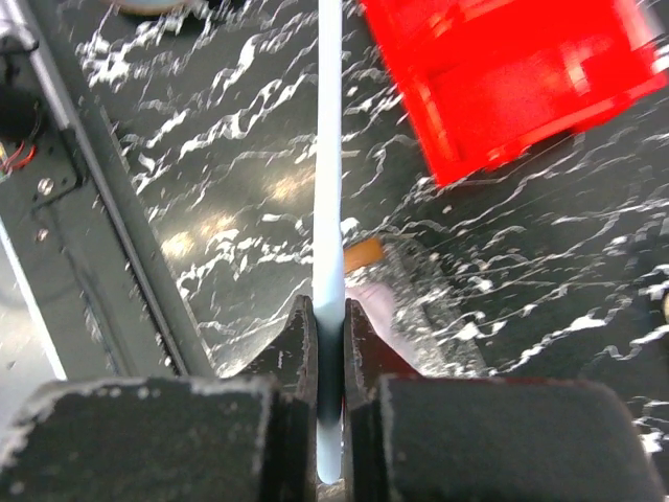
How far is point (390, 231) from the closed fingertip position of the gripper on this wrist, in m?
0.272

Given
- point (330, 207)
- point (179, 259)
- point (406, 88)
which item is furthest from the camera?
point (179, 259)

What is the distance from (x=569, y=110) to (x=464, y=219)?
5.60 inches

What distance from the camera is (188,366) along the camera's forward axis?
0.441 m

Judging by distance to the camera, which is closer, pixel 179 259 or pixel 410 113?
pixel 410 113

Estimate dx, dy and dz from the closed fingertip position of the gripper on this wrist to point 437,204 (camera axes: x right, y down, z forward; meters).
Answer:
(0.100, -0.070, 0.258)

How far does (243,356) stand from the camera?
431 millimetres

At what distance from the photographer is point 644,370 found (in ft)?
1.244

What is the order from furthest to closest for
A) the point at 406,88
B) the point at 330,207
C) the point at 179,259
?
the point at 179,259, the point at 406,88, the point at 330,207

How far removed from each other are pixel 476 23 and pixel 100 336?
0.483m

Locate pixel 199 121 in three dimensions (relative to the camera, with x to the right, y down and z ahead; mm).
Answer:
(-151, -145, 442)

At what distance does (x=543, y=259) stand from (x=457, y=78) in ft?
0.644

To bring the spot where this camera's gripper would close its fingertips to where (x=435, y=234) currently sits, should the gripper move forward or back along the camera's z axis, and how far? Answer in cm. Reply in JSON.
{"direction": "forward", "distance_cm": 25.8}

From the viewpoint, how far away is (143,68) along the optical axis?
1.482ft

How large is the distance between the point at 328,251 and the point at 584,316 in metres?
0.370

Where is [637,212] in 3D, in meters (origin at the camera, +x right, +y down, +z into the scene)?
(0.282, -0.040, 0.383)

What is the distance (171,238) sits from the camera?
0.444m

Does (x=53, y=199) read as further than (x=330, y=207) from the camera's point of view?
Yes

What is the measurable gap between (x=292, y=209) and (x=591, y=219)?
29.3 cm

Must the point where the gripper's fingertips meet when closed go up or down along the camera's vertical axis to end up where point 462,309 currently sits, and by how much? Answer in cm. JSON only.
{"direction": "down", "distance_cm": 3.3}

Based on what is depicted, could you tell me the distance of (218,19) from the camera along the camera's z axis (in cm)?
44.1

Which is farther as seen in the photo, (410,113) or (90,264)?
(90,264)

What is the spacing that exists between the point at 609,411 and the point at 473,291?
385 millimetres

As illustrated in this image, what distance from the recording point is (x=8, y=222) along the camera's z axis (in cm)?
46.4

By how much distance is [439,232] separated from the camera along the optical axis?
1.333ft

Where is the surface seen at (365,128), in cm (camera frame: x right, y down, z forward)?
(2.7, -13.0, 41.8)

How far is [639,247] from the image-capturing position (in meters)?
0.382
